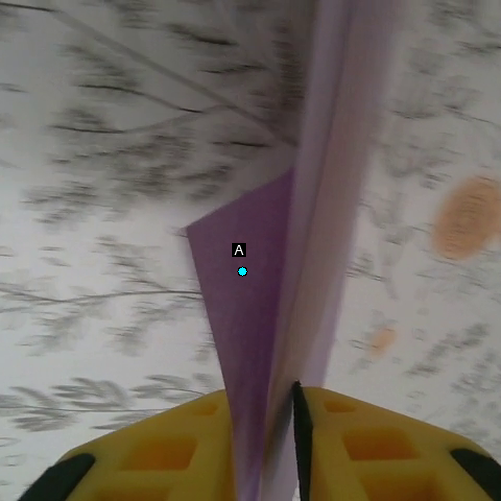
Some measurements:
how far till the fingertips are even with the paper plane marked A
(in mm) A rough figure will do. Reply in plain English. Projected onto the approach axis, the distance from the fingertips to the paper plane marked A comes to 61mm.
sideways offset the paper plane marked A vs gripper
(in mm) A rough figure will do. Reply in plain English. The left/right displacement of the paper plane marked A relative to the tool tip is 9mm to the left.
